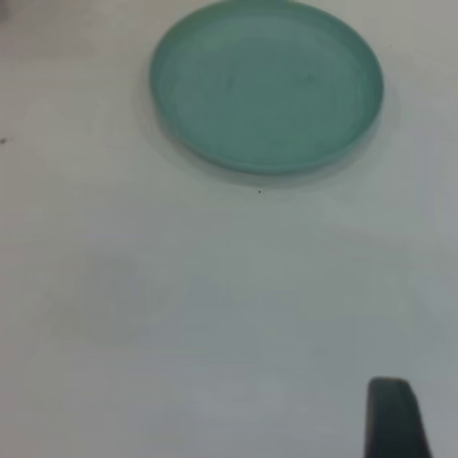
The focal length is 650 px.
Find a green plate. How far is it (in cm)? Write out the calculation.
Location: (266, 87)
Endpoints: (151, 87), (383, 87)
Apparent size = 383 - 151 = 232 px
Physical size ~ 20.2 cm
Depth = focal length * physical size / apparent size = 650 * 20.2 / 232 = 56.6 cm
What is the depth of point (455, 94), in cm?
60.1
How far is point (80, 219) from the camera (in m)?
0.504
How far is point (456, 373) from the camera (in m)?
0.459
